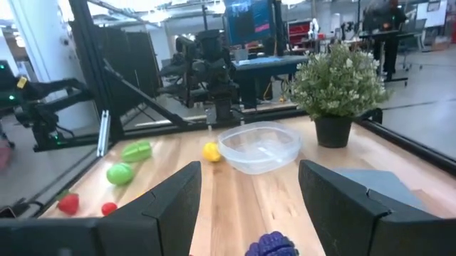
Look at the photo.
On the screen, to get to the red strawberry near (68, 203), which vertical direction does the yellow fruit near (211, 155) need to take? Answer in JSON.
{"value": "down"}

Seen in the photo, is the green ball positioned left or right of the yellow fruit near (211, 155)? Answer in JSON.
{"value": "left"}

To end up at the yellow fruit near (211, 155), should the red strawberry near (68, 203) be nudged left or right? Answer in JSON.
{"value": "right"}

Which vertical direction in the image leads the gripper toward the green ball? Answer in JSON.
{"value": "down"}

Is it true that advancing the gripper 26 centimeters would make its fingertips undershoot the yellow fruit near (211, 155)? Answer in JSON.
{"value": true}

